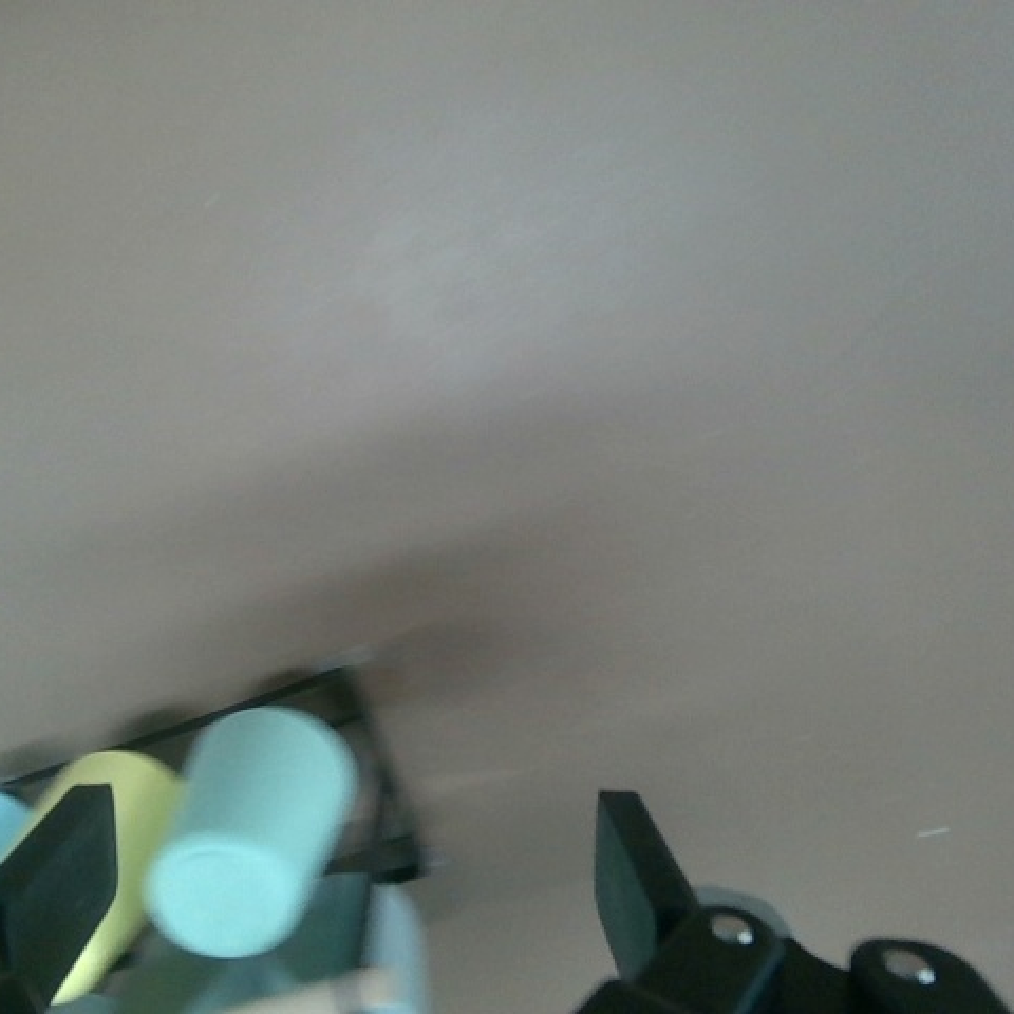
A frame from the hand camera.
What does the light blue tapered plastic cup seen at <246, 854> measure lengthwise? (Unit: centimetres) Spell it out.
Ten centimetres.
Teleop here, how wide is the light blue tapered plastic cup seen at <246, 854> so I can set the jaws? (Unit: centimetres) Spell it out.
Six centimetres.
